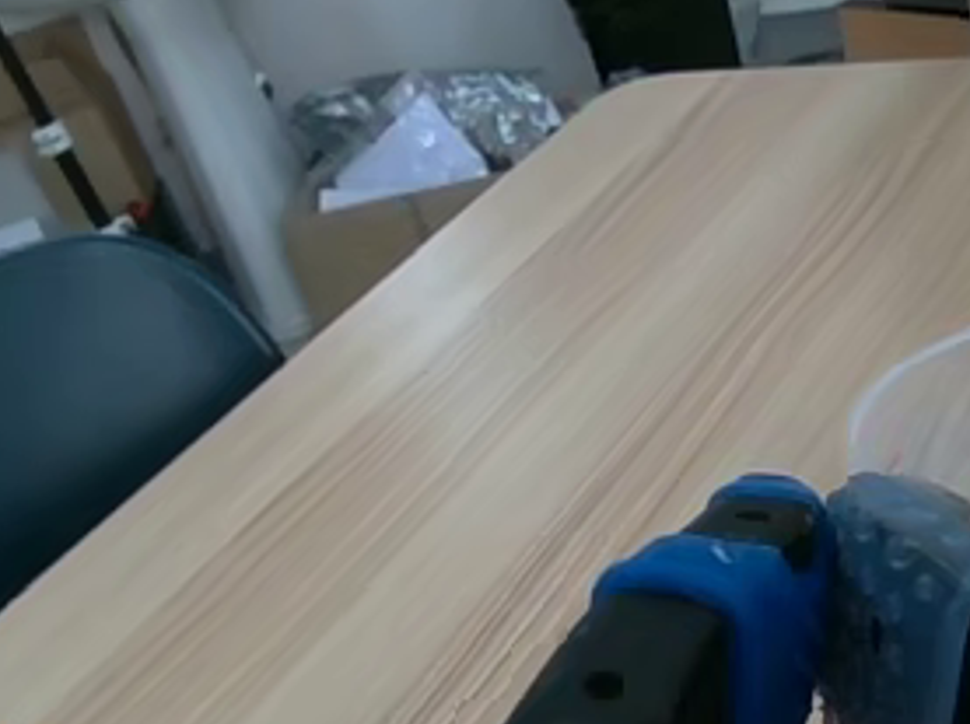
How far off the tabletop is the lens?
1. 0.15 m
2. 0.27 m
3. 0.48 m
2
